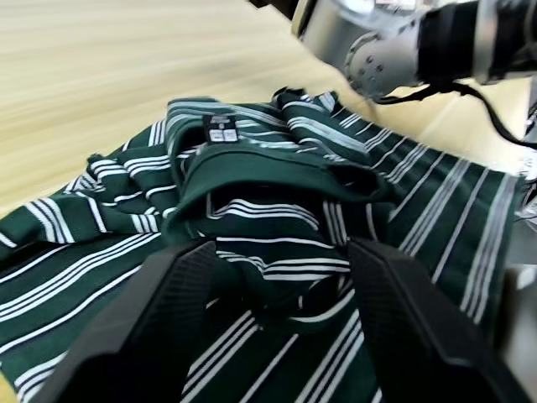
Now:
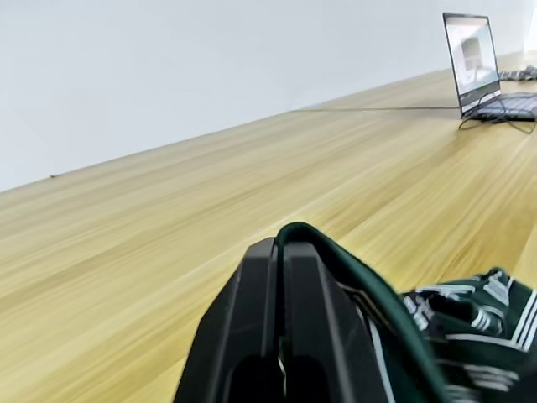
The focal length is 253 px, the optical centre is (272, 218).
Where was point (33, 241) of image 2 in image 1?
out of view
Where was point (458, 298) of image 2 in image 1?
moved
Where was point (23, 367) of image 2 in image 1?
out of view
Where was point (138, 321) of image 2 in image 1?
[33, 100]
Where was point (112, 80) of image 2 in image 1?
out of view
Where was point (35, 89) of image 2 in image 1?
out of view
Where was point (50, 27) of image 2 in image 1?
out of view
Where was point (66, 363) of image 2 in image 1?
out of view
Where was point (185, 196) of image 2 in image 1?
[84, 28]
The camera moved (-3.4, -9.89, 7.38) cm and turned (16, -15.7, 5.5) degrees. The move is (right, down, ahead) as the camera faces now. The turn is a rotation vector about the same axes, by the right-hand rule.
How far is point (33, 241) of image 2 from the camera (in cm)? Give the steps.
Same point in image 1: out of view, so can't triangulate
Depth ≈ 33.7 cm
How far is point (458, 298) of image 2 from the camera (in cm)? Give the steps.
Same point in image 1: it moved, so can't triangulate
Depth ≈ 15.8 cm
